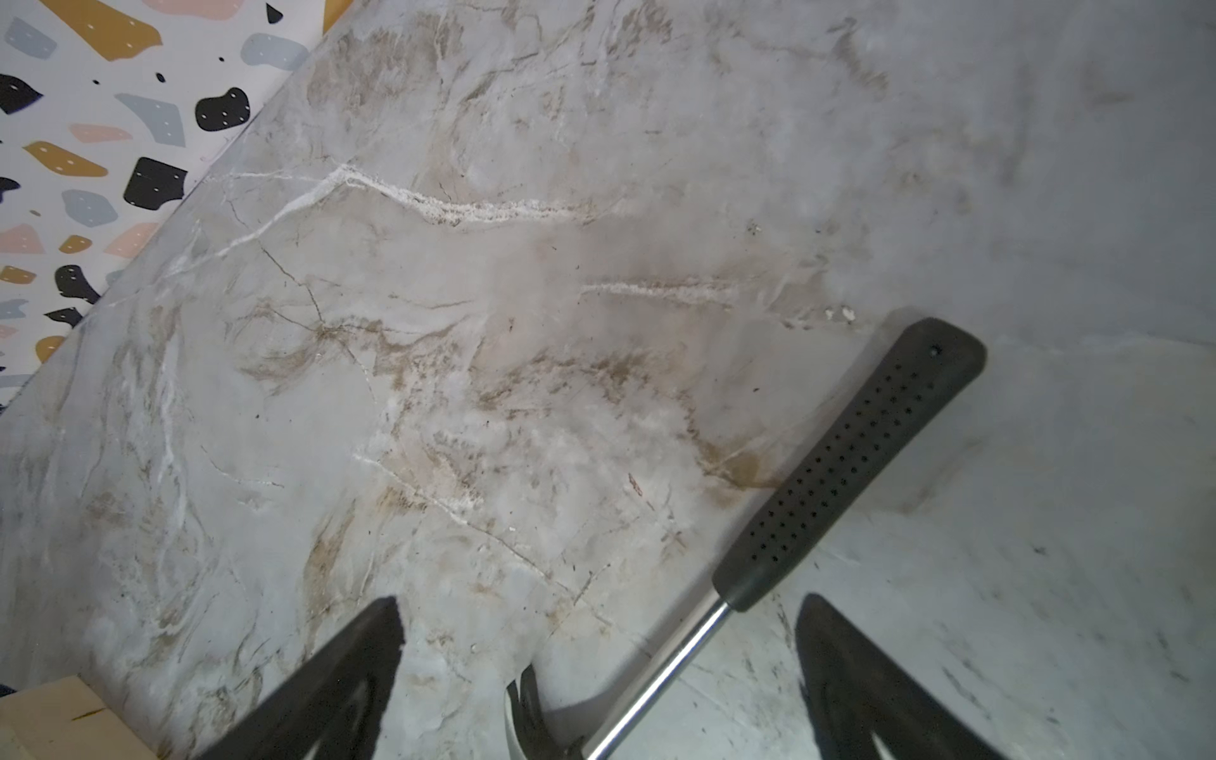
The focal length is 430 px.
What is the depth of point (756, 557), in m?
0.140
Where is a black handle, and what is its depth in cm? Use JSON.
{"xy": [931, 365], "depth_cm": 12.8}
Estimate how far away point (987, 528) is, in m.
0.129
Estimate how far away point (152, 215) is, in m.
0.406
